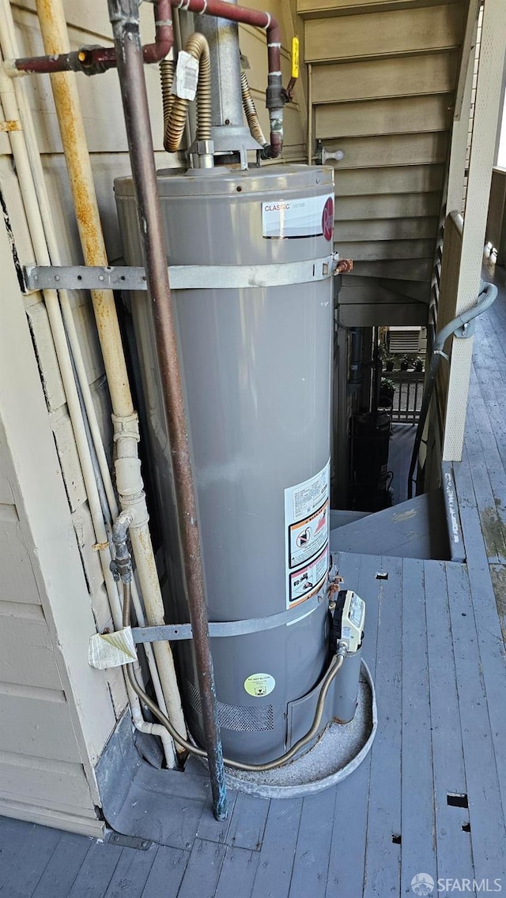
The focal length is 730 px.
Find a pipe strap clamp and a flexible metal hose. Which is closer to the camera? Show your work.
Pipe strap clamp: at (179, 275), depth ≈ 147.8 cm
Flexible metal hose: at (228, 760), depth ≈ 197.6 cm
Compare the depths: 147.8 < 197.6
Answer: pipe strap clamp
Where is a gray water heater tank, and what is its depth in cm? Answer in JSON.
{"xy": [250, 430], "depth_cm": 164.0}
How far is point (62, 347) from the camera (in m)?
1.58
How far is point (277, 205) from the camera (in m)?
1.47
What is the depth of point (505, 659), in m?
2.30
